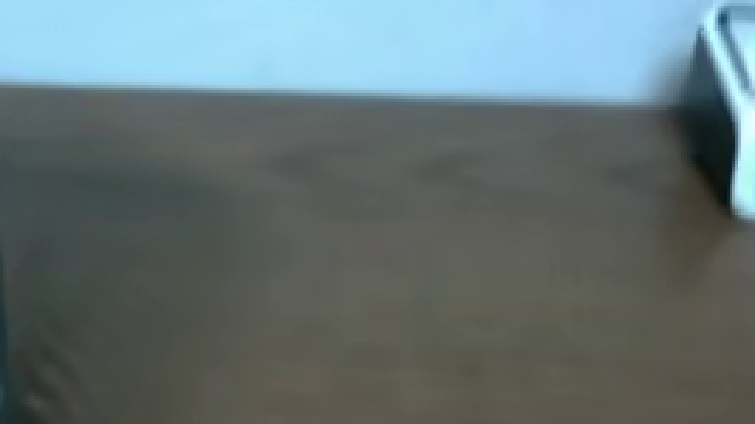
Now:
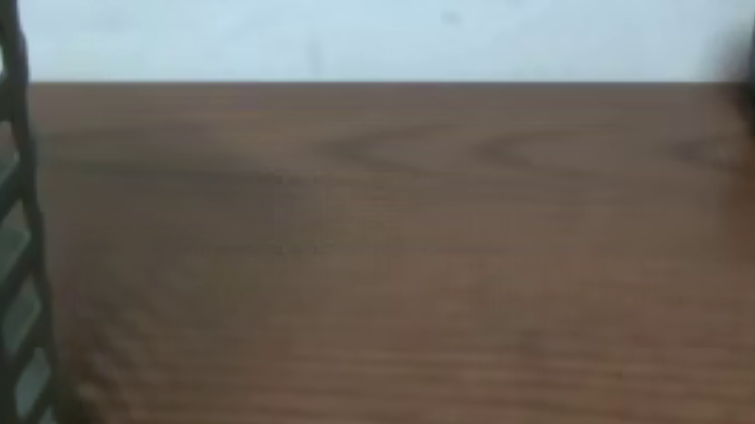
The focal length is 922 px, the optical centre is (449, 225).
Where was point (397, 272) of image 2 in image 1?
[341, 290]
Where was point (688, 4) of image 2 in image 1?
[631, 30]
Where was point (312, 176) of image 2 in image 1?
[260, 190]
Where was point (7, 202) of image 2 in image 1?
out of view
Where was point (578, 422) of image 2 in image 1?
out of view
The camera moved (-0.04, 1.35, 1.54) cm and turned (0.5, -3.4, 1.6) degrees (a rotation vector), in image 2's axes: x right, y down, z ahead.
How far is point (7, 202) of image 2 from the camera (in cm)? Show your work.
Match in image 1: out of view, so can't triangulate
Depth by eye ~ 22.3 cm
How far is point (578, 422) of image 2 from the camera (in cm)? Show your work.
Match in image 1: out of view, so can't triangulate
Depth by eye ~ 33.6 cm
